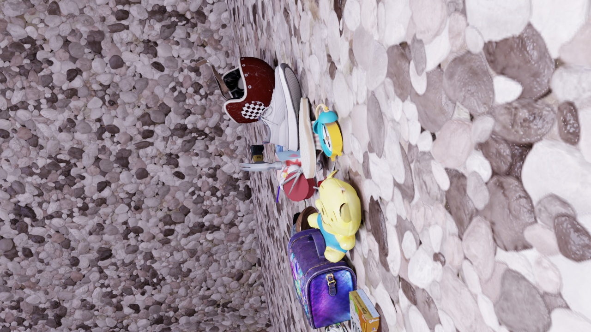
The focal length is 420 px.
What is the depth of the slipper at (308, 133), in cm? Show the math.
Edges: (306, 98), (310, 178)
Real span parallel to the image plane: about 20.9 cm
Span in pixels = sqrt((310 - 306)^2 + (178 - 98)^2) = 80 px
Depth = focal length * real span / span in pixels = 420 * 20.9 / 80 = 109.7 cm
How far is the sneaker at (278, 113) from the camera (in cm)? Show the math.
Edges: (283, 63), (278, 145)
Real span parallel to the image plane: about 23.7 cm
Span in pixels = sqrt((283 - 278)^2 + (145 - 63)^2) = 82 px
Depth = focal length * real span / span in pixels = 420 * 23.7 / 82 = 121.4 cm
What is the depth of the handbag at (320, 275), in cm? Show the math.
Edges: (310, 228), (336, 324)
Real span parallel to the image plane: about 25.2 cm
Span in pixels = sqrt((336 - 310)^2 + (324 - 228)^2) = 99 px
Depth = focal length * real span / span in pixels = 420 * 25.2 / 99 = 106.9 cm
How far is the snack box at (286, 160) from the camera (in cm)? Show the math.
Edges: (277, 146), (282, 183)
Real span parallel to the image plane: about 11.3 cm
Span in pixels = sqrt((282 - 277)^2 + (183 - 146)^2) = 37 px
Depth = focal length * real span / span in pixels = 420 * 11.3 / 37 = 128.3 cm
